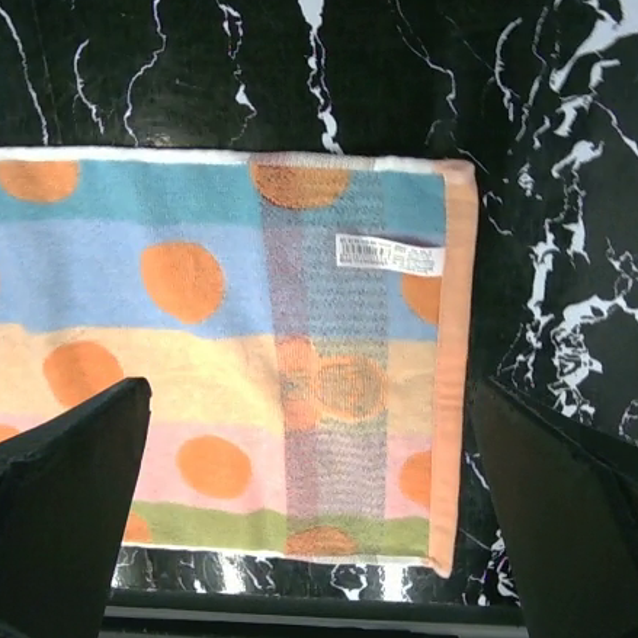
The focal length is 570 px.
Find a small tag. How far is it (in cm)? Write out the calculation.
Pixel: (356, 250)
Endpoints: (336, 249), (443, 261)
Size in the image = √((443 − 336)² + (261 − 249)²) = 108 px
Actual size ≈ 5.2 cm
Distance from the camera = focal length × actual size ÷ size in the image = 570 × 5.2 ÷ 108 = 27.4 cm
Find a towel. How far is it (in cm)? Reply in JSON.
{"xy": [285, 294], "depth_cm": 29.4}
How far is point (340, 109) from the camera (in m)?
0.257
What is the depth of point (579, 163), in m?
0.256
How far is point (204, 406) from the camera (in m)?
0.325
